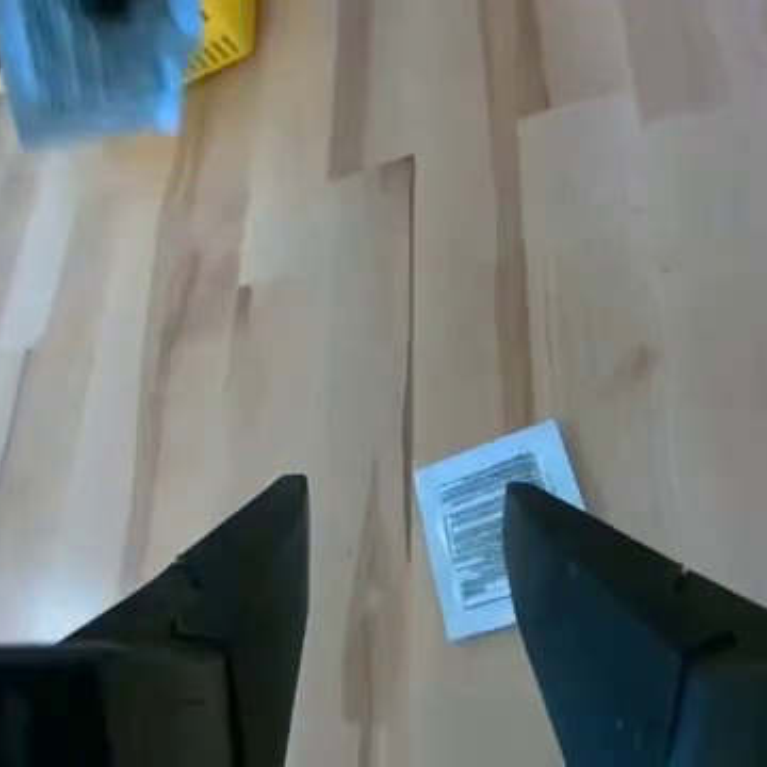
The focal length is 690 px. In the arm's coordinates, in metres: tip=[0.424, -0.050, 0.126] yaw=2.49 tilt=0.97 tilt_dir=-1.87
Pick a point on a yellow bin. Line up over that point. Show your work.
Yellow bin: at (224, 39)
Where the gripper would land: (560, 634)
Offset right in the image ≈ -0.115 m
Offset up in the image ≈ 0.299 m
Image right, in the arm's axes = (cos(yaw), sin(yaw)) = (cos(2.49), sin(2.49)) = (-0.795, 0.606)
Image up, in the arm's axes = (-sin(yaw), cos(yaw)) = (-0.606, -0.795)
Move = offset right × image right + offset up × image up = -0.115 × (-0.795, 0.606) + 0.299 × (-0.606, -0.795) = (-0.090, -0.307) m
Target = tip + move = (0.424, -0.050) + (-0.090, -0.307) = (0.334, -0.357) m
Length of the move = √((-0.090)² + (-0.307)²) = 0.320 m
Lined up before the move (within 0.02 m)? 0.320 ≥ 0.02, so no
